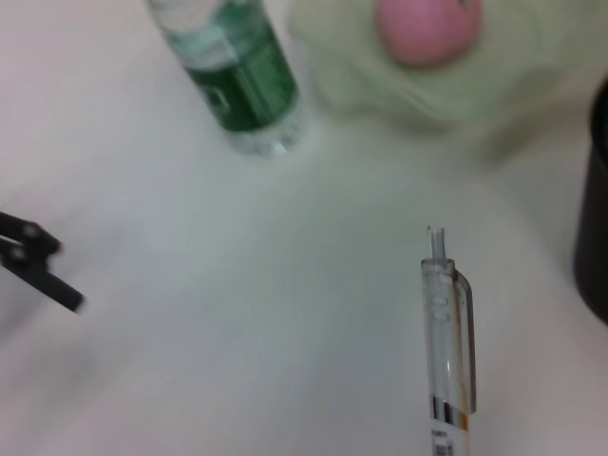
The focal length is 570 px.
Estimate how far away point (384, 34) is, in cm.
37.0
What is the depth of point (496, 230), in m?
0.315
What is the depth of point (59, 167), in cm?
44.9
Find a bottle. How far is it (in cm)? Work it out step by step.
Location: (224, 42)
Edges: (197, 86), (278, 41)
Size in the image = √((278 − 197)² + (86 − 41)²) = 93 px
Actual size ≈ 5.4 cm
Distance = focal length × actual size / size in the image = 570 × 5.4 / 93 = 33.1 cm
